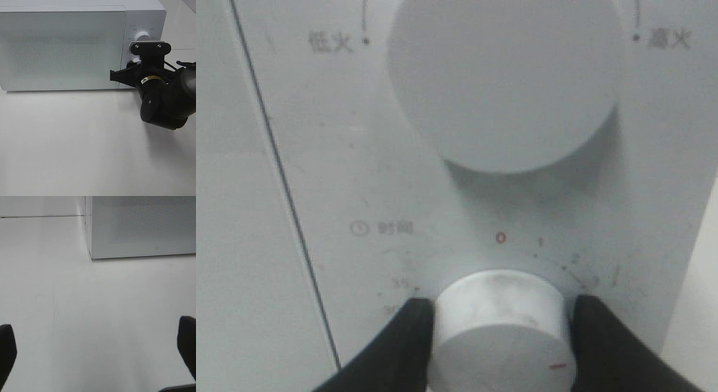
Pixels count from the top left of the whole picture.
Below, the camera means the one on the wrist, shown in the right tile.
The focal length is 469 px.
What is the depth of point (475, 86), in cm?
7.3
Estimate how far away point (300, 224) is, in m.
0.11
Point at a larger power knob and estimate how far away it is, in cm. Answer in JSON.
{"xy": [503, 80], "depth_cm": 7.2}
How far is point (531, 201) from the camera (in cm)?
10.5
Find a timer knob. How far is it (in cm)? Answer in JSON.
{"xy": [499, 340], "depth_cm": 10.6}
